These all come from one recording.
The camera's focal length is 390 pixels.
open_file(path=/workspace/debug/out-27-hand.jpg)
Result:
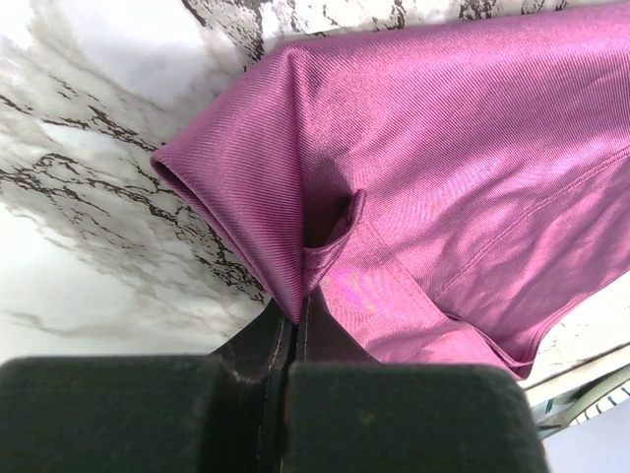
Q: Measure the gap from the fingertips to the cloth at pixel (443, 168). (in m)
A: 0.069
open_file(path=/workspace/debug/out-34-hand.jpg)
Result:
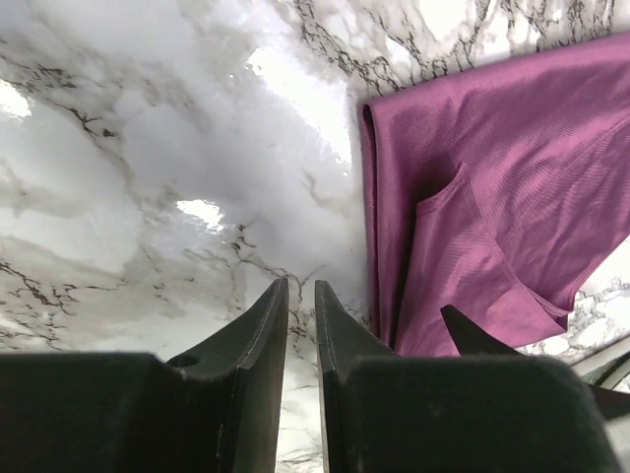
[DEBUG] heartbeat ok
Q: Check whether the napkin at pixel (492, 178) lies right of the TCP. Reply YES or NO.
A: YES
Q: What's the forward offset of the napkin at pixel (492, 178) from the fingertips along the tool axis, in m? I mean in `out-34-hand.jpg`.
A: 0.096
